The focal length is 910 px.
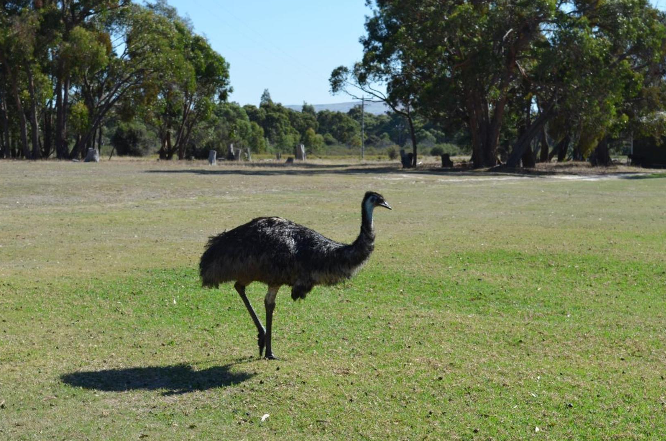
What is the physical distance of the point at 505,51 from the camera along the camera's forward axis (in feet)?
155

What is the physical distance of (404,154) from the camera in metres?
54.6

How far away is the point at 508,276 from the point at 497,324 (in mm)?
3227

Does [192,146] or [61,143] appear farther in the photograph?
[192,146]

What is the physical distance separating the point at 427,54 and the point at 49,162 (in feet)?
67.9

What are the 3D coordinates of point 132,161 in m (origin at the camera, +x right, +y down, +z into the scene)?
(-12.49, -3.69, 56.55)

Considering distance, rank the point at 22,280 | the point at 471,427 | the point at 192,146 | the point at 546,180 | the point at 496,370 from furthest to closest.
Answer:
the point at 192,146 > the point at 546,180 > the point at 22,280 > the point at 496,370 > the point at 471,427

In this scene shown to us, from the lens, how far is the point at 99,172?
36.6 metres

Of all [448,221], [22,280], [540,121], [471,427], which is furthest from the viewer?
[540,121]

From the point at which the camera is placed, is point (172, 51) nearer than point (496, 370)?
No

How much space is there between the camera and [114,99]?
193 ft

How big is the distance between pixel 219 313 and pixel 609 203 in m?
18.8

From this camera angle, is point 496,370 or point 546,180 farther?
point 546,180

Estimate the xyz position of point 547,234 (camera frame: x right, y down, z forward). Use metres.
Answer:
(4.30, 0.28, 18.47)

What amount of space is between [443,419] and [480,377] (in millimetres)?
1306

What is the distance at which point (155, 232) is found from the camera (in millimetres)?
18344

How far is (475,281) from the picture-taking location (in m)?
13.2

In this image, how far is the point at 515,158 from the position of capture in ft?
166

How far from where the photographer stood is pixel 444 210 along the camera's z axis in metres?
24.3

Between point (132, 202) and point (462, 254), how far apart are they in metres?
12.0

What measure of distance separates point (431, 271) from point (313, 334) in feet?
14.2

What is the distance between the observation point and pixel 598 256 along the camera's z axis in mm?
15473

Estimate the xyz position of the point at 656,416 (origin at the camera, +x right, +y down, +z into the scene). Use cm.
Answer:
(256, 156, 728)
